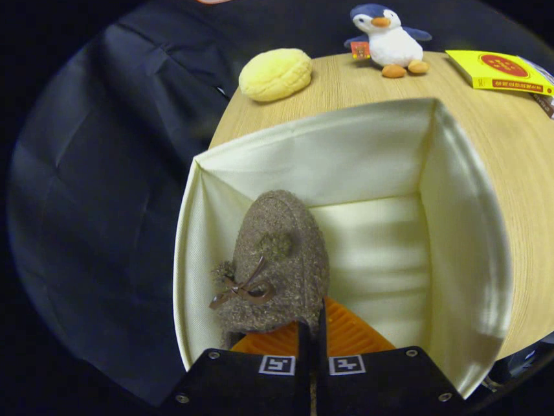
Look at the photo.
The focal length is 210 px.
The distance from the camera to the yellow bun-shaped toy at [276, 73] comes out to 13.4 inches.
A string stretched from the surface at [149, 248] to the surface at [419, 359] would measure 30.2 inches.
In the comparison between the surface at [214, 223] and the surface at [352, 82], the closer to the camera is the surface at [214, 223].
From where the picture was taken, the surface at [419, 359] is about 1.8 inches away.
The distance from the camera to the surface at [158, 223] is 26.8 inches.
